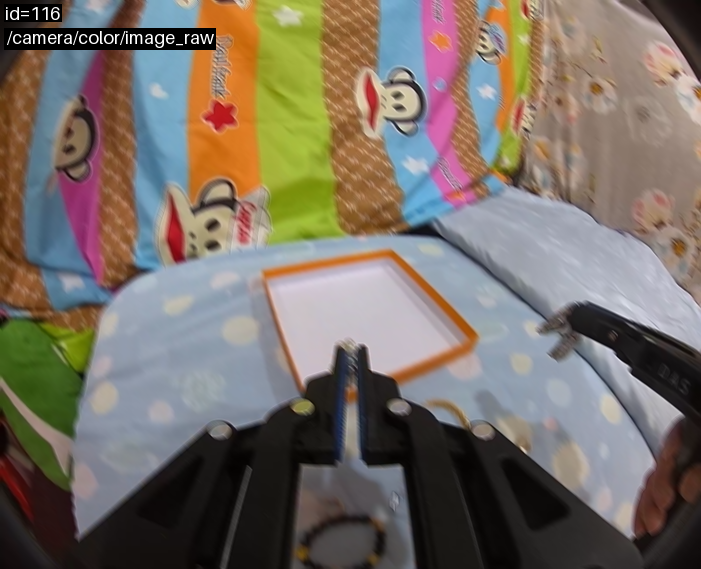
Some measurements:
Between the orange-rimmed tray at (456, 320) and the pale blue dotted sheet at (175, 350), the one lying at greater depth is the orange-rimmed tray.
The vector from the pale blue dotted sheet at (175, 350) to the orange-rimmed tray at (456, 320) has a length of 342 millimetres.
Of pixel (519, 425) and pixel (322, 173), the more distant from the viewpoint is pixel (322, 173).
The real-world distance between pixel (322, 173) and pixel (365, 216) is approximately 120 millimetres.
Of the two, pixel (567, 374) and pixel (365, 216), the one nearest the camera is pixel (567, 374).
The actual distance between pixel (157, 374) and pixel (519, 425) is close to 401 millimetres.
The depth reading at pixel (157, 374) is 232 millimetres.
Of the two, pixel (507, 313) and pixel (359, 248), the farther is pixel (359, 248).
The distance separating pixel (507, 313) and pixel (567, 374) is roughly 139 millimetres.
